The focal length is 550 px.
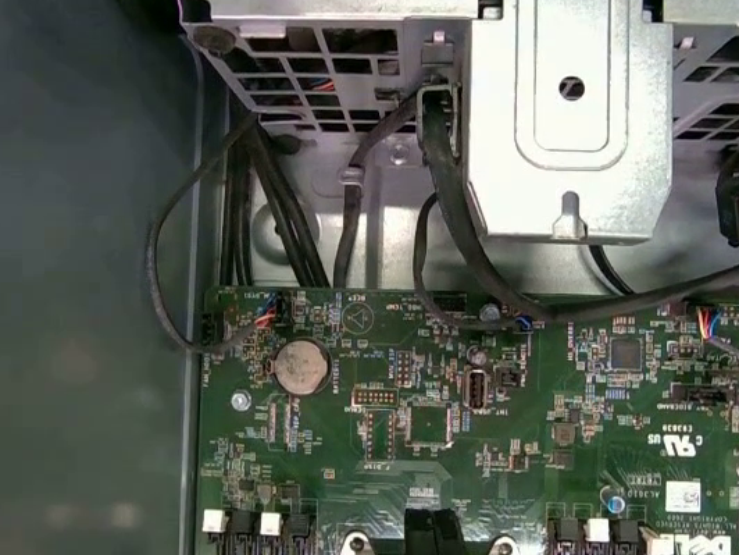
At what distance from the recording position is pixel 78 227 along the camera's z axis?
14.3 centimetres

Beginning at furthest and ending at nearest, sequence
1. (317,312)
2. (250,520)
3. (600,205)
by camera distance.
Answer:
(317,312) → (250,520) → (600,205)

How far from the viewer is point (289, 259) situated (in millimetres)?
227

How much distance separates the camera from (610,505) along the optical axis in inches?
7.52

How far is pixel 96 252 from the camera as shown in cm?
15.1

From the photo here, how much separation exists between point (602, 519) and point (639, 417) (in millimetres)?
42

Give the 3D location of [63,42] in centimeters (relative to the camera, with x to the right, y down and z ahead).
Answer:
(-7.3, -5.6, 13.6)

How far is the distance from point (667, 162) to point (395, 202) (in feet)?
0.388

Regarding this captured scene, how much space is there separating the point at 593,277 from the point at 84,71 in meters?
0.186

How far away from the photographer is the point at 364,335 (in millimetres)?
211

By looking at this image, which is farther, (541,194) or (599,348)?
(599,348)

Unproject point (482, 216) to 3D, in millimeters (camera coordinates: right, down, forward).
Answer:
(27, -14, 129)

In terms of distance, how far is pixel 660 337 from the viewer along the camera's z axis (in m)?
0.201

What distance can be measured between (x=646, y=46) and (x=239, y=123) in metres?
0.139

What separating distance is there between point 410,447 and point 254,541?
0.067m

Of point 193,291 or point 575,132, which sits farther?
point 193,291

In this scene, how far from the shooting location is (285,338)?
0.213 m

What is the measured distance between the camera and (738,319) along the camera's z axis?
0.654 feet

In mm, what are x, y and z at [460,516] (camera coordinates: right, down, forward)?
(34, 90, 202)

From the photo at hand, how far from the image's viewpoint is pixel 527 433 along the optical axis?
20.3cm

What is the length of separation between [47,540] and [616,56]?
6.97 inches

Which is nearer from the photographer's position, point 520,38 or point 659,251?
point 520,38

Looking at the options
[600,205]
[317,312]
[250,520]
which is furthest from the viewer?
[317,312]
